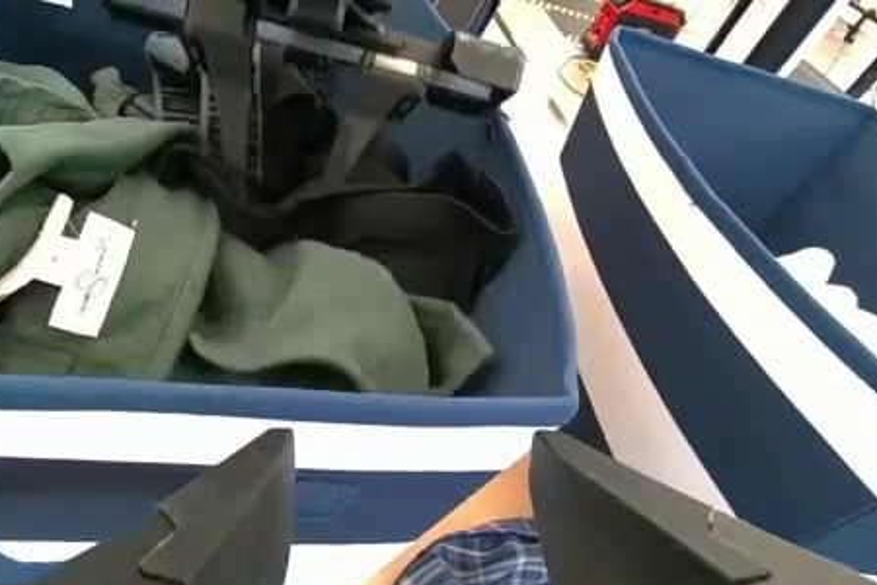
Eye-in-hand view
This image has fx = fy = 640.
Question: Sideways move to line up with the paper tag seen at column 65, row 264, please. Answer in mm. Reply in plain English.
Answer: The lateral offset of the paper tag seen at column 65, row 264 from the gripper fingertips is 113 mm to the left.

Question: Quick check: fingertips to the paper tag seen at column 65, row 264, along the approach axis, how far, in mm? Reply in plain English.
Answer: The forward distance from the fingertips along the approach axis to the paper tag seen at column 65, row 264 is 118 mm.

